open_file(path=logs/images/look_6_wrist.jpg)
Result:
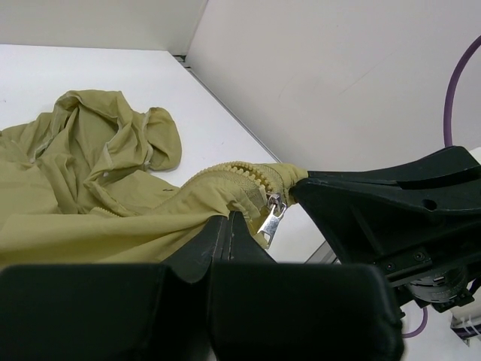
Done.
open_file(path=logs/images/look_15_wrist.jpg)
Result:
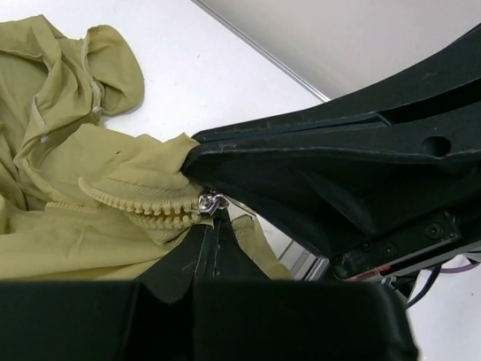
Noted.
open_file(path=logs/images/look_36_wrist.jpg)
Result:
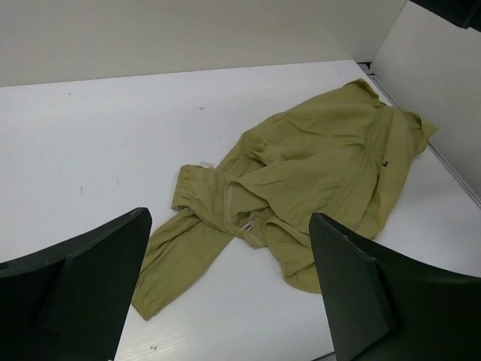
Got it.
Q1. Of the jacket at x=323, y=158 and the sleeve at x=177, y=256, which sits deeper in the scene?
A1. The jacket

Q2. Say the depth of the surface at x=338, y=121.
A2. 68.7 cm

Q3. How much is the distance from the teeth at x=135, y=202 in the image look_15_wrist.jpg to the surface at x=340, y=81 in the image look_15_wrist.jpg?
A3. 62.4 cm

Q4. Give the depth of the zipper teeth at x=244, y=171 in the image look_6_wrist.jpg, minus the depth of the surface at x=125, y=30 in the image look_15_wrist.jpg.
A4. -42.7 cm

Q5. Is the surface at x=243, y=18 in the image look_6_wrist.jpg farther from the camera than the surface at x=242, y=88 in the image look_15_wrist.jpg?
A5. Yes

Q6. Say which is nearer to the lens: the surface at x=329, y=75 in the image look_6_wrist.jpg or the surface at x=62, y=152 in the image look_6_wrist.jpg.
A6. The surface at x=62, y=152 in the image look_6_wrist.jpg

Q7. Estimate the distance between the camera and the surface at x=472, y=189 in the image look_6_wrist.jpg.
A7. 16.5 cm

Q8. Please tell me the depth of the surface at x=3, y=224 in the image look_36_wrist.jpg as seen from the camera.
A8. 48.1 cm

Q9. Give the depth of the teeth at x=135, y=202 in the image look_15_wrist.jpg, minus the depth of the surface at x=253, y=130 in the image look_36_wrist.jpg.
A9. -49.6 cm

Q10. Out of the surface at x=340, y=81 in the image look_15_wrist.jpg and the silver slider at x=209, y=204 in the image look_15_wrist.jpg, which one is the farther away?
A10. The surface at x=340, y=81 in the image look_15_wrist.jpg

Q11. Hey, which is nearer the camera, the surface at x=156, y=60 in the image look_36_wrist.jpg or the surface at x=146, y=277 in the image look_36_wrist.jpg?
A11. The surface at x=146, y=277 in the image look_36_wrist.jpg

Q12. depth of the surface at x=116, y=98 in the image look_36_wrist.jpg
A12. 67.8 cm

